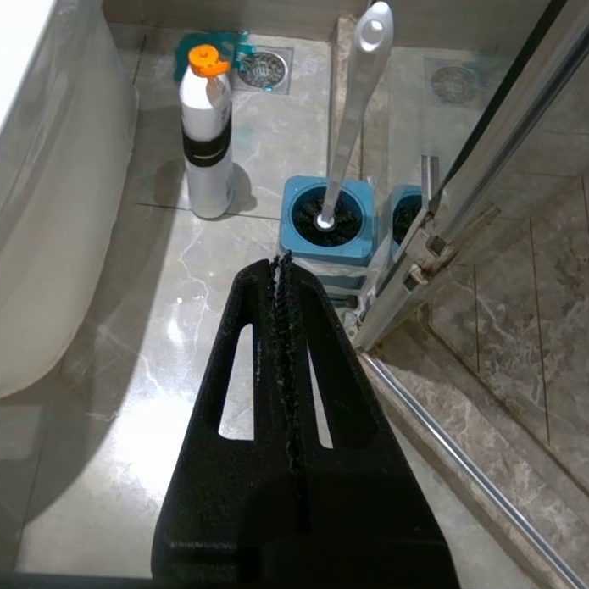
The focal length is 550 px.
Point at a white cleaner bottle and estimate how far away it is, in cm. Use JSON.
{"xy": [204, 86], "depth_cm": 59.8}
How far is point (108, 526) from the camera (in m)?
0.65
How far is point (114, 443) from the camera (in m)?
0.68
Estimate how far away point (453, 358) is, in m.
0.68
